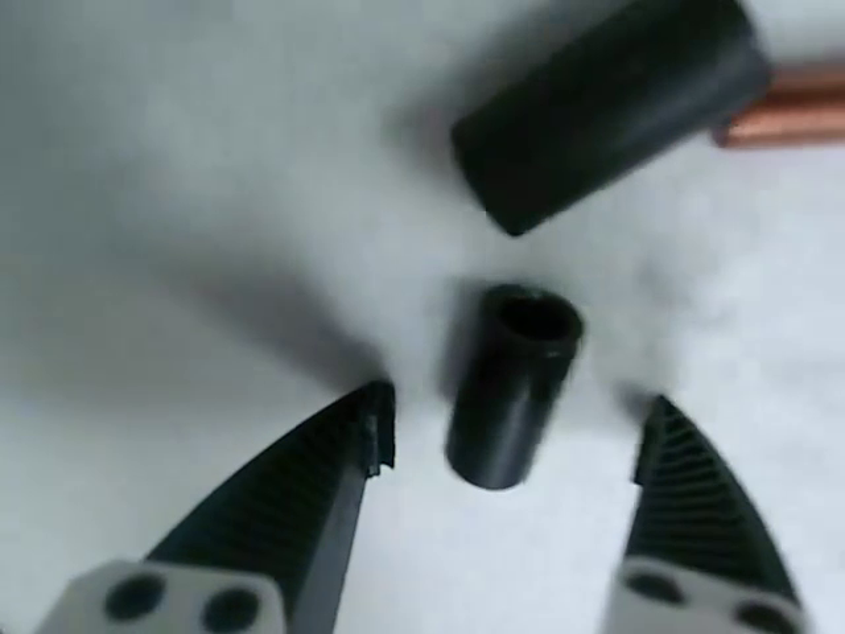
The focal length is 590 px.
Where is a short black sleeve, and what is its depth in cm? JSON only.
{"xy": [515, 383], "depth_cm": 9.4}
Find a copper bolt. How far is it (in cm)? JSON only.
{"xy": [792, 111], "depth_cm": 7.1}
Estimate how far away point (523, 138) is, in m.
0.068
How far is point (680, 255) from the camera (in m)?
0.092
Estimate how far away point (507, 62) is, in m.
0.077
